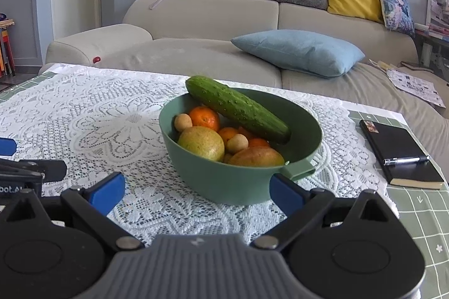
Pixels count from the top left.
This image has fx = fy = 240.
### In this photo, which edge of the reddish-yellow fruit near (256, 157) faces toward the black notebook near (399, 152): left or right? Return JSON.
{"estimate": "right"}

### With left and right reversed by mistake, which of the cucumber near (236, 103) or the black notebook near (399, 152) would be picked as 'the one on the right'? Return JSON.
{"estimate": "the cucumber"}

